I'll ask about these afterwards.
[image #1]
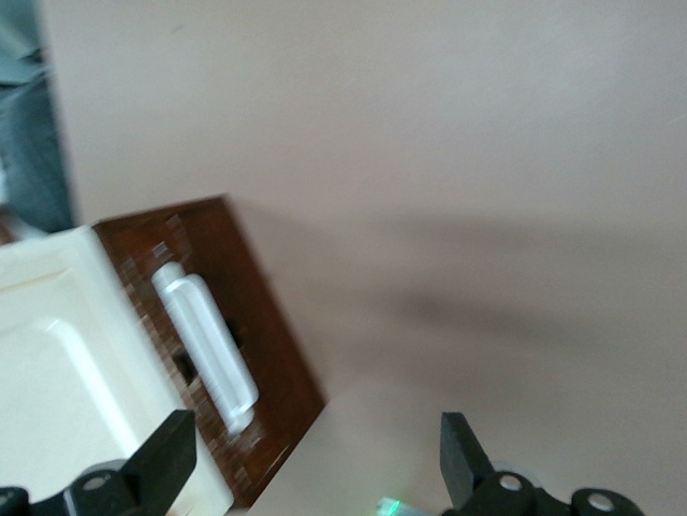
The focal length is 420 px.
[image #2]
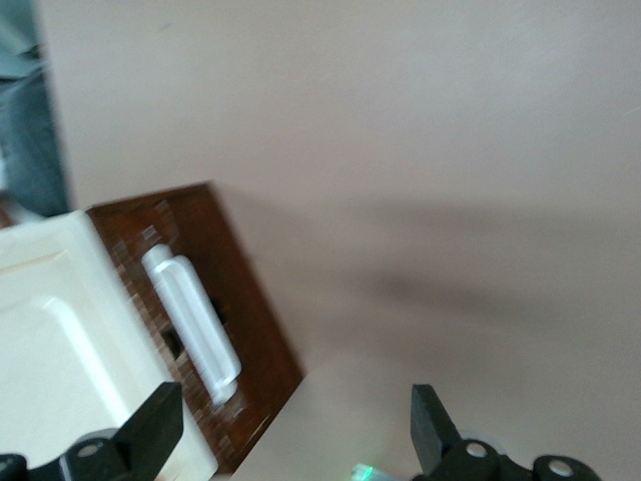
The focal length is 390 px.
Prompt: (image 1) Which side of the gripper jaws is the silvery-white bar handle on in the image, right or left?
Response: left

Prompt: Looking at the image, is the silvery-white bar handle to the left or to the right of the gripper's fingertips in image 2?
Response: left

